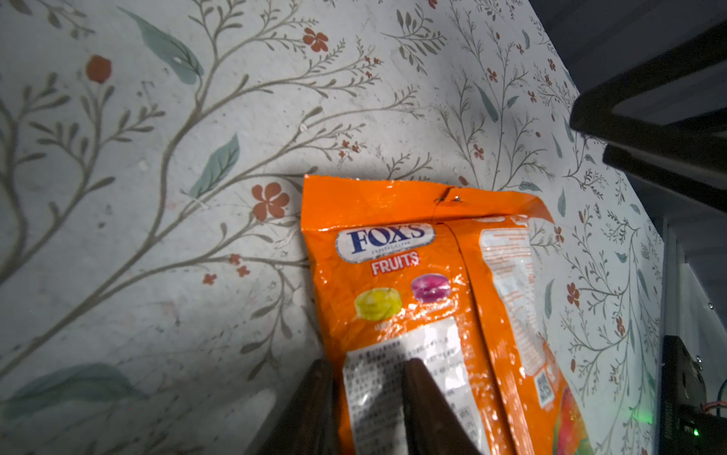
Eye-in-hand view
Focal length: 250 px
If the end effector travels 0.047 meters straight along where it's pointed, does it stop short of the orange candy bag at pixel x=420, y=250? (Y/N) N
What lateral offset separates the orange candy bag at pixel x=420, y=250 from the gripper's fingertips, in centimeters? 2.3 centimeters right, approximately.
